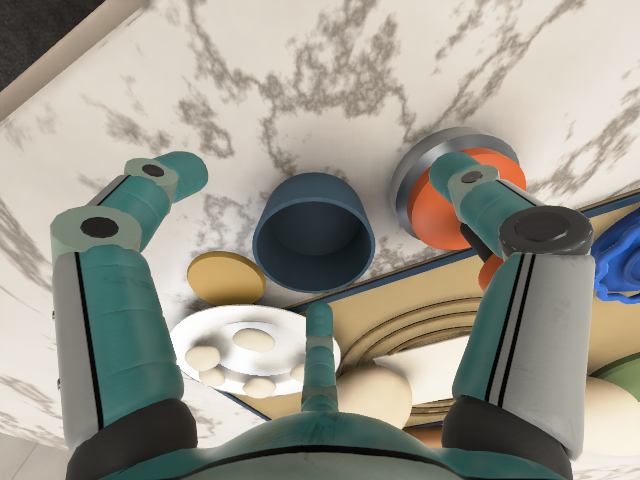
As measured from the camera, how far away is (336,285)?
212 millimetres

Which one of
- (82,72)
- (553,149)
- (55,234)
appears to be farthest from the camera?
(553,149)

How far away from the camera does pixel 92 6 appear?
0.68m

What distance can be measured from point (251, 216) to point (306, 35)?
0.14 meters

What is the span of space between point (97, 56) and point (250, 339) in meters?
0.26

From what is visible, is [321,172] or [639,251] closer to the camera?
[321,172]

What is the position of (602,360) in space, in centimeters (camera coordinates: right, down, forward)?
(41.7, 17.8, 37.6)

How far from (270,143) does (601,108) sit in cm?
23.4

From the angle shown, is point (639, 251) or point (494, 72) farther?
point (639, 251)

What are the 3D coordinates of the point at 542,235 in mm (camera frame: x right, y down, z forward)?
(54, -1, 61)

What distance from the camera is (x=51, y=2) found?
67.7cm

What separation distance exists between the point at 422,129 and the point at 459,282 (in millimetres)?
172

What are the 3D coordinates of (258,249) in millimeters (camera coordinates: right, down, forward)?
(-46, 7, 191)

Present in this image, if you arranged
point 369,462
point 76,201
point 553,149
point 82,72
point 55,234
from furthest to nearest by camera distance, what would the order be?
point 76,201
point 553,149
point 82,72
point 55,234
point 369,462

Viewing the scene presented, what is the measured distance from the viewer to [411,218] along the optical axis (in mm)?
184

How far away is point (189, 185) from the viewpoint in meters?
0.10

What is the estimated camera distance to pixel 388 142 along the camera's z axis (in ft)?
0.62

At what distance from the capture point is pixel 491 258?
0.406 ft

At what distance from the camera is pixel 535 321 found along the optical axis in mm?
50

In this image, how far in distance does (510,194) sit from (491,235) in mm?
14

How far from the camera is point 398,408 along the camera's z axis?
329 mm

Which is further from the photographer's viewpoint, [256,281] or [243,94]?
[256,281]

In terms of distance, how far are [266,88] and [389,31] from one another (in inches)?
3.23
